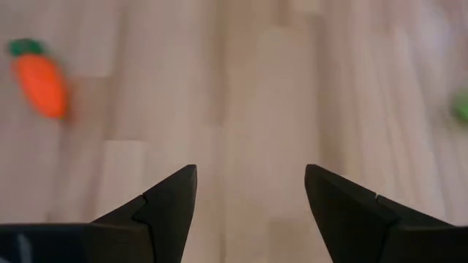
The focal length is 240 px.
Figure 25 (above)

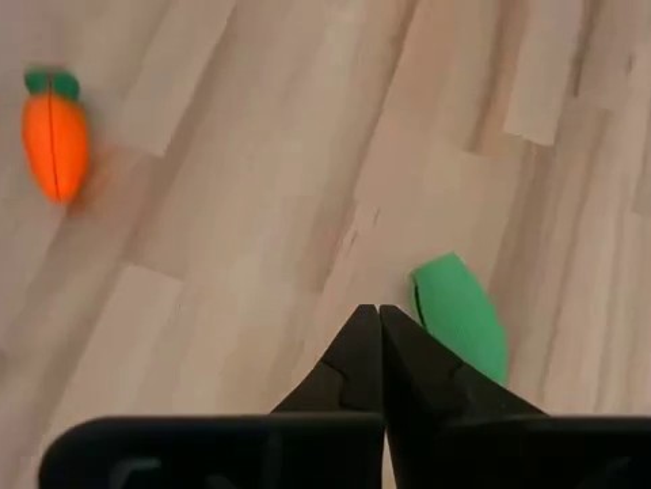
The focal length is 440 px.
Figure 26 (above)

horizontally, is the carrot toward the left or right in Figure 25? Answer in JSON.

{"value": "left"}

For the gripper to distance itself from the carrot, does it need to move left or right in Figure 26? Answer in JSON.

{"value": "right"}

